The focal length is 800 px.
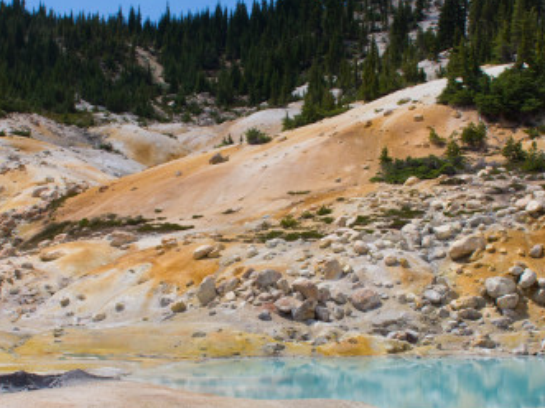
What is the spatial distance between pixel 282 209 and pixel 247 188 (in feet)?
19.9

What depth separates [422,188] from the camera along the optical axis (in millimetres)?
44617

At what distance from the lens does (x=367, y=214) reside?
41826 millimetres

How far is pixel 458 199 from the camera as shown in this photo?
1619 inches

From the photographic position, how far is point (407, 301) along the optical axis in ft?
109

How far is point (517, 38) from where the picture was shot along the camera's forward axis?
73268 millimetres

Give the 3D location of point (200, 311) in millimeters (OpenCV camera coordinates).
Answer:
(-3135, 4675, 34457)

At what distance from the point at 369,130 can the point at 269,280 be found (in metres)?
23.6

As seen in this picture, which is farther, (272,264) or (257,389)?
(272,264)

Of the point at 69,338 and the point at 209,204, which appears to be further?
the point at 209,204

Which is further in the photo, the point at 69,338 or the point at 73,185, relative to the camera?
the point at 73,185

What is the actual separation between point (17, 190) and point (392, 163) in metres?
30.7

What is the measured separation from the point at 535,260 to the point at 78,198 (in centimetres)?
3410

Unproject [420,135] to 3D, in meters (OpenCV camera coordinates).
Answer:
(9.89, -4.53, 53.78)

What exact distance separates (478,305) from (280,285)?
27.1 feet

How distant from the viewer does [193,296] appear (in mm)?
35523

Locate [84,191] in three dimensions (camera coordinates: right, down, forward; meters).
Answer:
(-13.72, -0.87, 58.76)

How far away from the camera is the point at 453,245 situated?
35660 millimetres

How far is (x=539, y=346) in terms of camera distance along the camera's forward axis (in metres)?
29.7

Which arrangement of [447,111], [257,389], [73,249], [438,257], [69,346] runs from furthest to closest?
1. [447,111]
2. [73,249]
3. [438,257]
4. [69,346]
5. [257,389]

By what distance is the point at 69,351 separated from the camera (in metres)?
29.7

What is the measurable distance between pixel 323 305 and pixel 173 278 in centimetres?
771

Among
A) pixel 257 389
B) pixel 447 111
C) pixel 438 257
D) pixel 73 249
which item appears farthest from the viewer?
pixel 447 111
